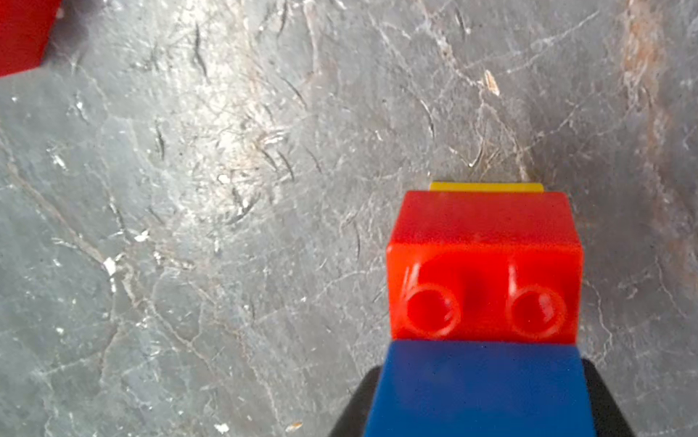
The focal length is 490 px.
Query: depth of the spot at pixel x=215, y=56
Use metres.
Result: 0.136
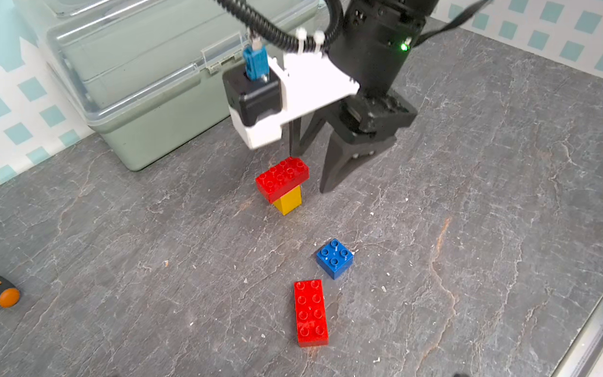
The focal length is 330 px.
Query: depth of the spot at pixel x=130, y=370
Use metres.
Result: 0.330
